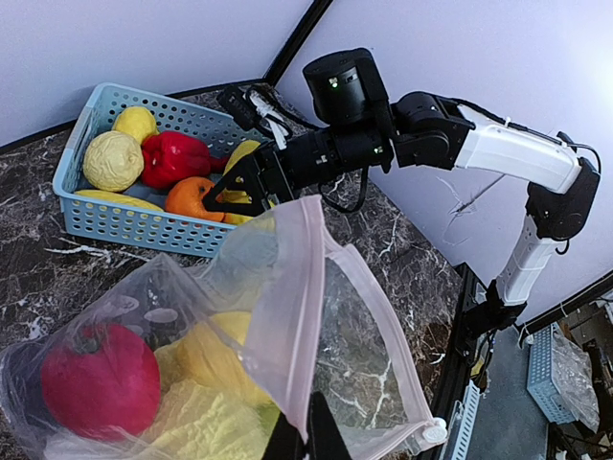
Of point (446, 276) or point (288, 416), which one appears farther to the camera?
point (446, 276)

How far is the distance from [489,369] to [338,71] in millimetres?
682

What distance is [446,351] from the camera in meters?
0.56

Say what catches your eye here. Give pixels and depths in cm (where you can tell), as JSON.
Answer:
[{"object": "red fruit", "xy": [99, 378], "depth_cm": 18.8}, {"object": "pink zipper strip", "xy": [305, 316]}]

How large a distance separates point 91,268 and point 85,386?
168 mm

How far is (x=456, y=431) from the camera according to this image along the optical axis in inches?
17.63

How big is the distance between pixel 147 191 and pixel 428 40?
65.1 centimetres

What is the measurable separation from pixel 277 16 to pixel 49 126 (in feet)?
1.72

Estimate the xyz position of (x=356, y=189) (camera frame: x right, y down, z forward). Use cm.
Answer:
(12.7, -9.1, 70.3)

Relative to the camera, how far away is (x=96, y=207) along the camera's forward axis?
293mm

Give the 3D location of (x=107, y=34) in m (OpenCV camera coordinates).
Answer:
(-0.270, -0.280, 0.354)

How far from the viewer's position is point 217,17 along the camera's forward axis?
0.51m

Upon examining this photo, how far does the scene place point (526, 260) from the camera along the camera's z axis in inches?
17.28

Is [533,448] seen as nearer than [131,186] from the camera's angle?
No

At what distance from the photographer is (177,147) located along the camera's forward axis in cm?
38.5

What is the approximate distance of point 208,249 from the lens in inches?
15.19

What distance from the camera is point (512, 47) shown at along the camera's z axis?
20.37 inches

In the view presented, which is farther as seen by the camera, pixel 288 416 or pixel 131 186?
pixel 131 186
